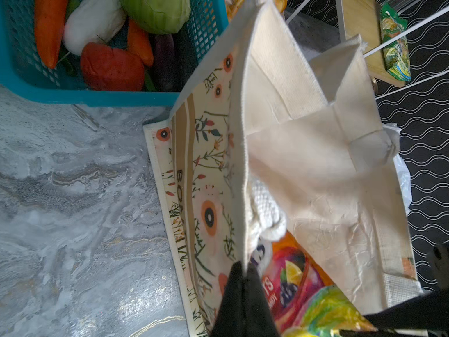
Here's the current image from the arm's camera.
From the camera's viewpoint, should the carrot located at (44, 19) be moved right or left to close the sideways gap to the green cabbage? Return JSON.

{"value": "right"}

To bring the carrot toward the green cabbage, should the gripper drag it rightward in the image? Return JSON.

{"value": "yes"}

